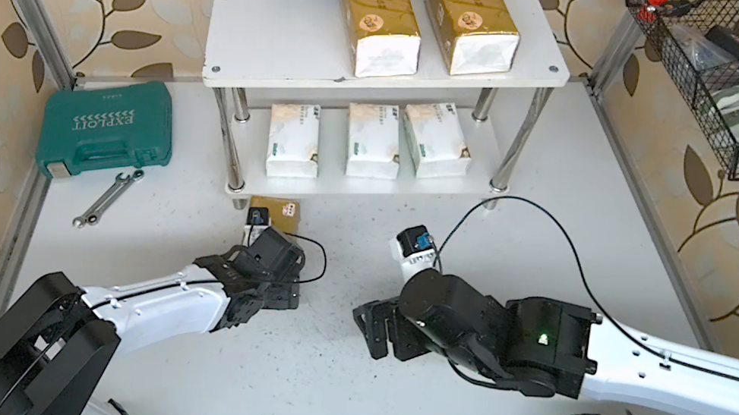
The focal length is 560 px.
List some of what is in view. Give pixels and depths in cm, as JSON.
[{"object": "silver combination wrench", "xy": [90, 218], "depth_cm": 101.1}, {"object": "green tool case", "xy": [127, 126], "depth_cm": 108.8}]
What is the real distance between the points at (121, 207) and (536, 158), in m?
0.799
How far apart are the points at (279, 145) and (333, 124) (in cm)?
14.6
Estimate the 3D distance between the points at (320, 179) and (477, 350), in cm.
49.2
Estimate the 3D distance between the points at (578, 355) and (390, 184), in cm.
50.9
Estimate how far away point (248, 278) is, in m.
0.702
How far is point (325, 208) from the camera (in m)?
1.034
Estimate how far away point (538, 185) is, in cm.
107.0
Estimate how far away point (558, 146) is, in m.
1.117
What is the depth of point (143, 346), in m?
0.537
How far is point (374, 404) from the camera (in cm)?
82.0
